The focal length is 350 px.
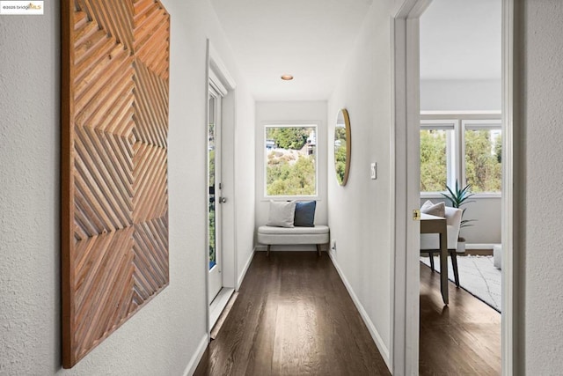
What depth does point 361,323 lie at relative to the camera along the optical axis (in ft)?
9.04

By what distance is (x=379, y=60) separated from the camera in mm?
2336

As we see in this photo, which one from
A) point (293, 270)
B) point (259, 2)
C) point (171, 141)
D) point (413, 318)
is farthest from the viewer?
point (293, 270)

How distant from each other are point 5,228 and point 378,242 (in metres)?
2.11

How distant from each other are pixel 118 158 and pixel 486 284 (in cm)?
387

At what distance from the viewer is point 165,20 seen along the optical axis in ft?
5.08

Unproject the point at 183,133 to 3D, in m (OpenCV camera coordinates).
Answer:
(-0.53, -0.30, 1.88)

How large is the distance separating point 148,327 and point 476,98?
18.4 ft

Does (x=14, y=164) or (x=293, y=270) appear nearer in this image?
(x=14, y=164)

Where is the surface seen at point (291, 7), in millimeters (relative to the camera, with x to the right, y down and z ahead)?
(74, -1327, 2543)

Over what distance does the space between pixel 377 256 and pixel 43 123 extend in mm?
2119

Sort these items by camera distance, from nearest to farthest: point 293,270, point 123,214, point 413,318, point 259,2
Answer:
point 123,214 < point 413,318 < point 259,2 < point 293,270

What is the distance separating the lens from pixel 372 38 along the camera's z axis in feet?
8.34

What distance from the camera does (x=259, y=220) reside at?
5.63 metres

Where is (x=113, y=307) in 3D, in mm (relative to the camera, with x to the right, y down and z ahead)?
(-546, 388, 1121)

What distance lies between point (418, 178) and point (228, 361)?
1.62 meters

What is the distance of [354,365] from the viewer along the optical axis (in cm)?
212

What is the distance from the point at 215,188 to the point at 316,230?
7.04ft

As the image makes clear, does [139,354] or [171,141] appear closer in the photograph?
[139,354]

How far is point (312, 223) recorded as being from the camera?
544 cm

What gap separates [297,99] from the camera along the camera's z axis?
5.44 metres

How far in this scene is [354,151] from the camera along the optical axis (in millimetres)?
3291

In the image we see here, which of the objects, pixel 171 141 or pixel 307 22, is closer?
pixel 171 141
